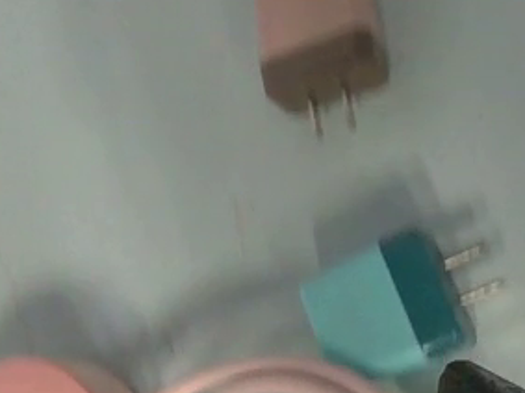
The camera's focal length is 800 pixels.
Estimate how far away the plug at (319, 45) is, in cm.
27.1
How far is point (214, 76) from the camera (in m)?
0.324
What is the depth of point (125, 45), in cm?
34.9
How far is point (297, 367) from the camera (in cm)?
26.4
